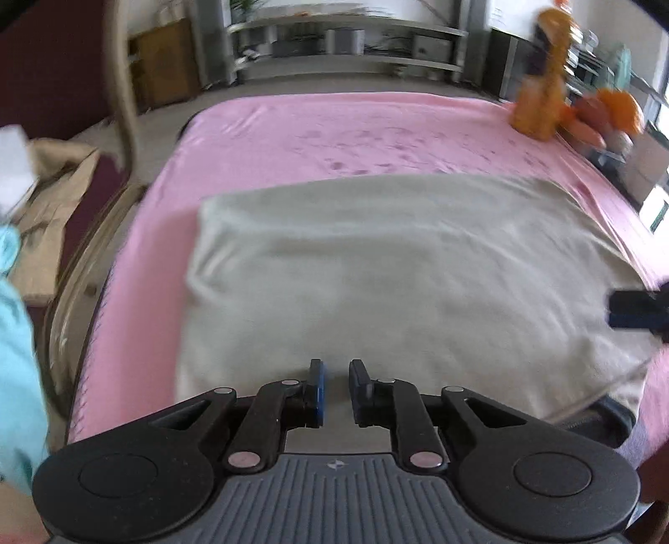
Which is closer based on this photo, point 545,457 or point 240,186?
point 545,457

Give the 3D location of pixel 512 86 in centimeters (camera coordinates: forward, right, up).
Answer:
(158.6, 124.4, 148.5)

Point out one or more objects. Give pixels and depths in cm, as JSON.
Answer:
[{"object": "folded beige garment", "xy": [397, 285], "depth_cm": 20.1}, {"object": "pink blanket", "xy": [335, 130], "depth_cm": 37.4}, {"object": "orange plush toy", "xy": [544, 80], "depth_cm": 32.5}, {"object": "maroon chair", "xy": [96, 197], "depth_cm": 25.1}]

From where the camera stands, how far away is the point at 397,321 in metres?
0.186

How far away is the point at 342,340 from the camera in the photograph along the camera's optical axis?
17.9 cm

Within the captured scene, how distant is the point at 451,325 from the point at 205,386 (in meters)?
0.151

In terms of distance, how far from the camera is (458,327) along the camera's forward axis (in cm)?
18.3

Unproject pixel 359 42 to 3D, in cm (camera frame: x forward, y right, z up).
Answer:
(154.7, 14.1, 165.3)

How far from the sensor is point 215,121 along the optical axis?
411mm

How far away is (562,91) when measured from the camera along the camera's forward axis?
328 millimetres

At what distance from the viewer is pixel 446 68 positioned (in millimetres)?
1663

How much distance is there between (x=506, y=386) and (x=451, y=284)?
0.078 metres

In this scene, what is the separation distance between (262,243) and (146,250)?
0.115 metres

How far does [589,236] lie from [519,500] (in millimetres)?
307

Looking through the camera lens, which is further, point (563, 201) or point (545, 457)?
point (563, 201)

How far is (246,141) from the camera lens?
0.358 metres

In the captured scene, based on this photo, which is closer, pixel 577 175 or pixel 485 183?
pixel 485 183

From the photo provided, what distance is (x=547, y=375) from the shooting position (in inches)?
6.31
